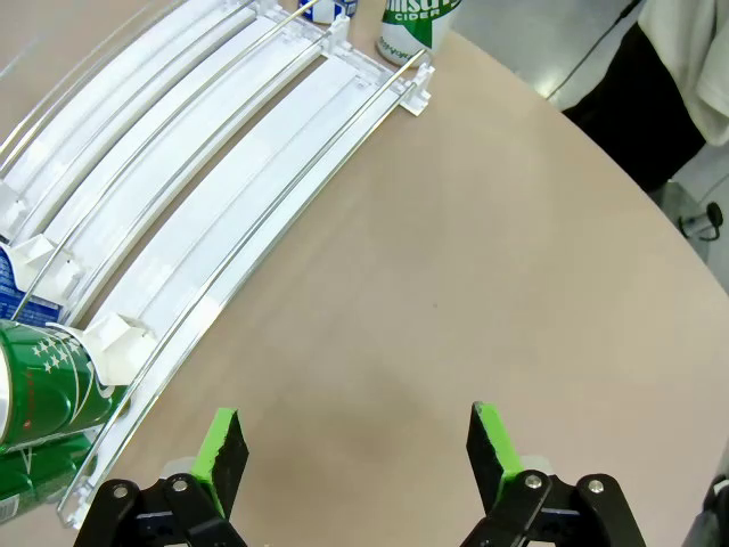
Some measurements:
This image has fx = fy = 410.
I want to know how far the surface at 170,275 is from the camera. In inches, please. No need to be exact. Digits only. 9
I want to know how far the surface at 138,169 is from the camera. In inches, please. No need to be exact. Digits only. 10
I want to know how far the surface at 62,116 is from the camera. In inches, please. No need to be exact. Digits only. 10
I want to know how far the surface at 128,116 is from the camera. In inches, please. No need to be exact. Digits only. 10
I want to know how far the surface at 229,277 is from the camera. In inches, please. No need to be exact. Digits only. 10
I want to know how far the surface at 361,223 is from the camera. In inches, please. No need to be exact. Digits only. 11
